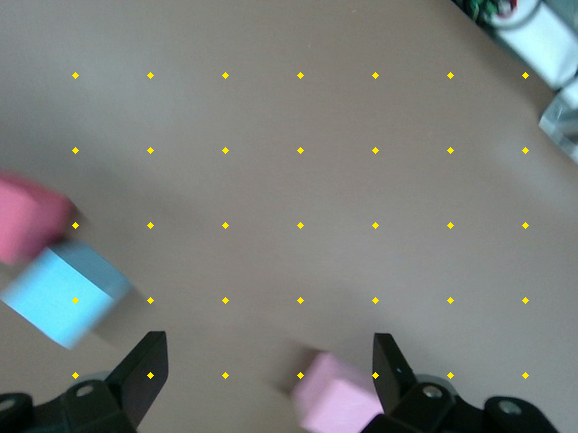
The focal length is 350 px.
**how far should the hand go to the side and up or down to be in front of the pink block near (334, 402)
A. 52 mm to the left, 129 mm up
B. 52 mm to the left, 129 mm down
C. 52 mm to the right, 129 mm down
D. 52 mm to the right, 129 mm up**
C

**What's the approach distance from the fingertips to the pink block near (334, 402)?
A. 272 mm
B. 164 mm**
B

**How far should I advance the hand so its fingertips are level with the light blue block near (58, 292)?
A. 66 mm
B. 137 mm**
B

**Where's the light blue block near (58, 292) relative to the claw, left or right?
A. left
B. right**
A

